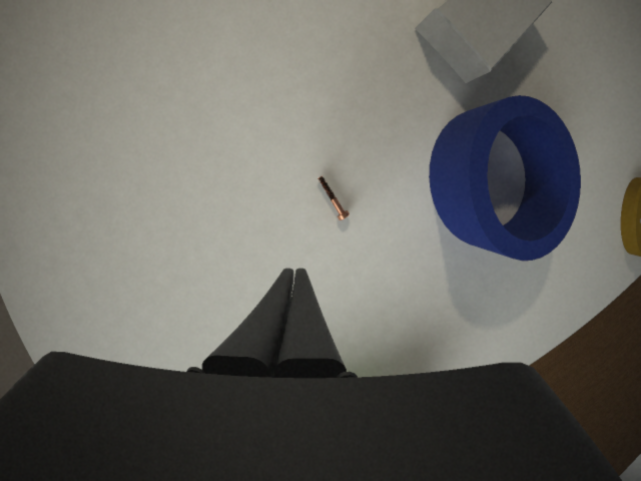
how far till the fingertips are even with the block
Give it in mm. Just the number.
35
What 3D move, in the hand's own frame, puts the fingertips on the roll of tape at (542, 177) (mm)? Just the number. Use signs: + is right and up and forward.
[175, 51, 44]
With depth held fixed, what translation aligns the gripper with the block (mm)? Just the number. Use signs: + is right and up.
[113, 145]
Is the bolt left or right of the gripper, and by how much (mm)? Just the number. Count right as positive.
22
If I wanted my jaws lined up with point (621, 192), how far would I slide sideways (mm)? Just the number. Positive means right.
334
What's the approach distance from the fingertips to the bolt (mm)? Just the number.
36
